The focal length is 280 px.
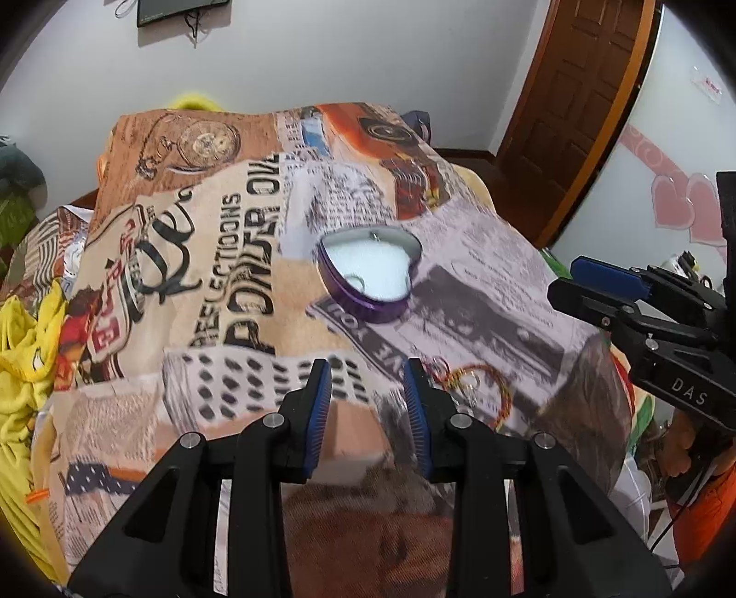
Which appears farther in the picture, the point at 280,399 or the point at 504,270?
the point at 504,270

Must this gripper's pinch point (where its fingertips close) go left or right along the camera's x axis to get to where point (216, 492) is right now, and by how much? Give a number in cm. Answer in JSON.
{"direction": "left", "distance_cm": 4.3}

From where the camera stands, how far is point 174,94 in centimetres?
76.0

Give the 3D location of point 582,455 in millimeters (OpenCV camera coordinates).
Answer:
(180, 134, 159)

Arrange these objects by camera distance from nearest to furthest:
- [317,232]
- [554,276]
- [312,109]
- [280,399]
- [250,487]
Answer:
1. [250,487]
2. [280,399]
3. [317,232]
4. [554,276]
5. [312,109]

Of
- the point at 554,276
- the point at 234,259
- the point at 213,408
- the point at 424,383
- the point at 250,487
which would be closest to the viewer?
the point at 250,487

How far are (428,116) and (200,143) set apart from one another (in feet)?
4.025

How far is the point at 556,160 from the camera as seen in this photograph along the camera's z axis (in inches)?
55.51

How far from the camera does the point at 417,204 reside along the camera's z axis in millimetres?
386

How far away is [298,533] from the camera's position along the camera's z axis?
106 mm

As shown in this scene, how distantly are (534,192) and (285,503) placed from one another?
2149 millimetres

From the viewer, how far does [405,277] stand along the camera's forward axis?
0.829 feet

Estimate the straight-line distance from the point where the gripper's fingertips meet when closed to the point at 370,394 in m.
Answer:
0.069

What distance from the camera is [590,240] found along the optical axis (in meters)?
0.925

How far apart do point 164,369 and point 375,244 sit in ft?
0.732

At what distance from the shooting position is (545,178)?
1540 millimetres

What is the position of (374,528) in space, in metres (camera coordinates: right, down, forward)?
(0.003, 0.127, 0.117)

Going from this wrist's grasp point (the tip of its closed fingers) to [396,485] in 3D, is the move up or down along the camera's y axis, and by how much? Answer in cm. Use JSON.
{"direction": "down", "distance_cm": 7.6}

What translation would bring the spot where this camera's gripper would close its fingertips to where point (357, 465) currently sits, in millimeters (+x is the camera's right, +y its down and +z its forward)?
(-7, 61, 9)

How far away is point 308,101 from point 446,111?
904 mm

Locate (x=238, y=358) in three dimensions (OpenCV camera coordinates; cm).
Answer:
(-8.8, 4.2, 17.3)

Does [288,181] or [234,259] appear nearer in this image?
[234,259]

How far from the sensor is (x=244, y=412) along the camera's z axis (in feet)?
0.506

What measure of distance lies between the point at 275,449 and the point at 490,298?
0.850 feet

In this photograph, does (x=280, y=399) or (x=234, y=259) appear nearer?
(x=280, y=399)

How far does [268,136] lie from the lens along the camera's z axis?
0.541 metres

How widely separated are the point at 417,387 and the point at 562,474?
0.197ft
